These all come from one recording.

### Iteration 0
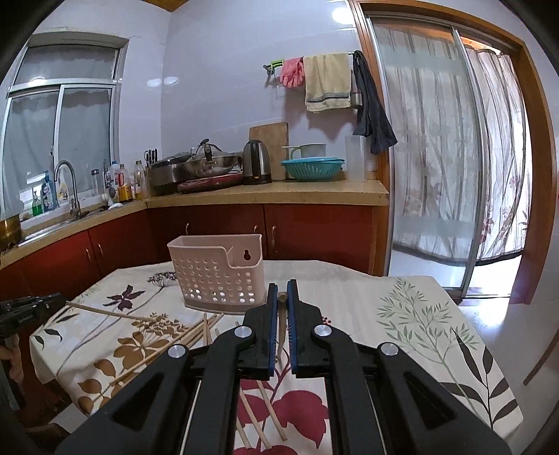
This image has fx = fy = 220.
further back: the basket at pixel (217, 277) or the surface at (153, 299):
The surface at (153, 299)
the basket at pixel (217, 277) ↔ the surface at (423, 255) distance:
138.9 cm

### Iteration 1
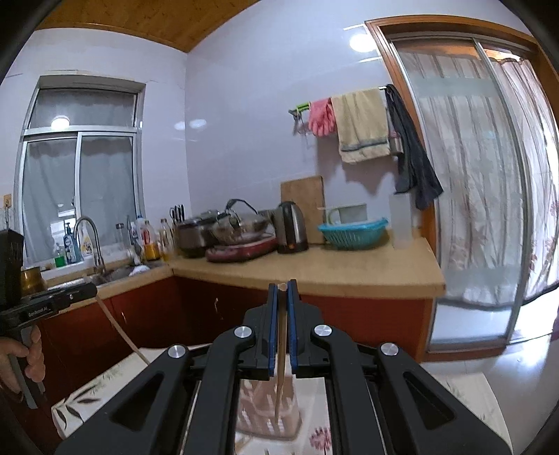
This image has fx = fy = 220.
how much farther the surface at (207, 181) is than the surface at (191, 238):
43.9 cm
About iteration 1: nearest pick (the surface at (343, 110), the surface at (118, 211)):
The surface at (343, 110)
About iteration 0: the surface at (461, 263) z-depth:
109.8 cm
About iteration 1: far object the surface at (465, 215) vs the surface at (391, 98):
The surface at (465, 215)
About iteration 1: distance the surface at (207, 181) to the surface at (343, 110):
112.6 cm
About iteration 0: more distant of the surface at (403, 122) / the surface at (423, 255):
The surface at (423, 255)
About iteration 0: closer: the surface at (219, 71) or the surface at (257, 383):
The surface at (257, 383)
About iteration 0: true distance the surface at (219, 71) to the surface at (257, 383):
170.2 cm
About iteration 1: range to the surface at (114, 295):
69.6 cm
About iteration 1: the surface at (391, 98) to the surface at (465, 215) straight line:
75.9 cm
